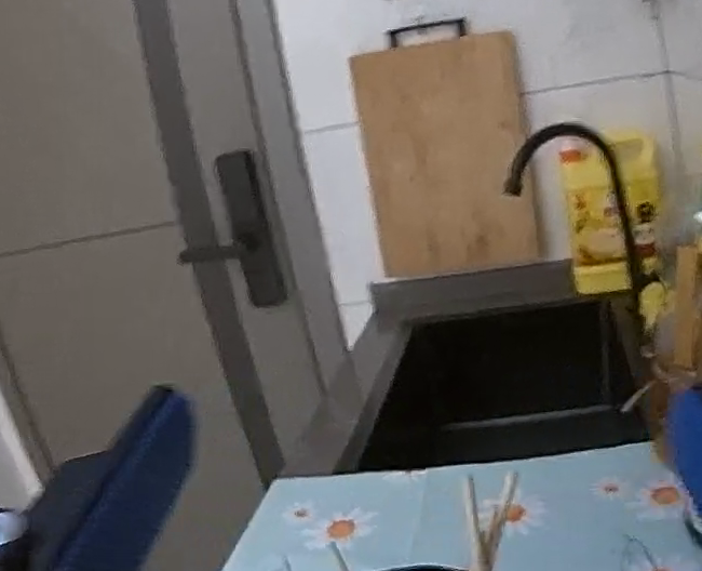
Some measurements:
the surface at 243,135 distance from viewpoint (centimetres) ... 110.7
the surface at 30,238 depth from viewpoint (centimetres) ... 130.4
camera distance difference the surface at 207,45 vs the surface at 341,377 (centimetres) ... 17.0
